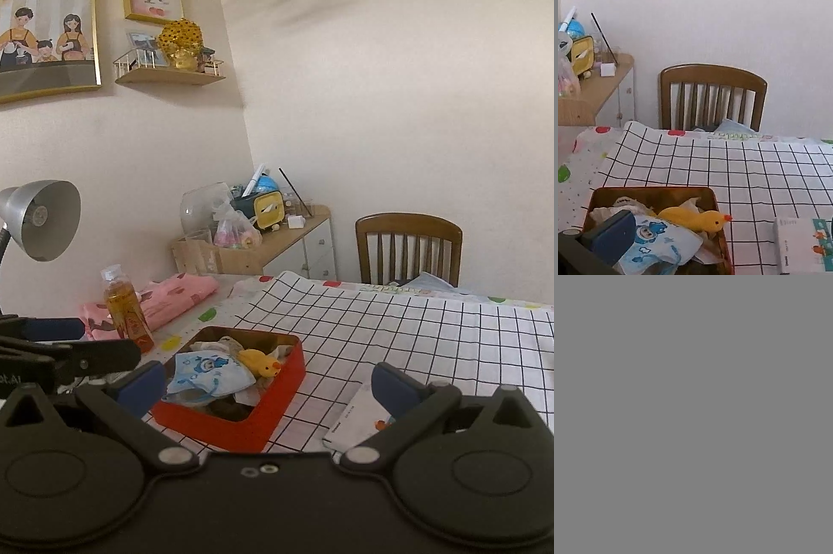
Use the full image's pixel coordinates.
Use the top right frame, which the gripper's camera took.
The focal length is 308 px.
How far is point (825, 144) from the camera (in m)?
0.755
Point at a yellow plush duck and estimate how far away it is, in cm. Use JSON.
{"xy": [704, 219], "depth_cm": 37.3}
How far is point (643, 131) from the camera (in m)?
0.683
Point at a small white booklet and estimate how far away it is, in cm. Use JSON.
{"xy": [805, 249], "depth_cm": 40.4}
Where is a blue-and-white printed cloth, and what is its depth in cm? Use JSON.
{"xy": [656, 245], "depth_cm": 31.9}
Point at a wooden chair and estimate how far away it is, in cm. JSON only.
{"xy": [713, 95], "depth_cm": 133.4}
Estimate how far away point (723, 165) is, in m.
0.630
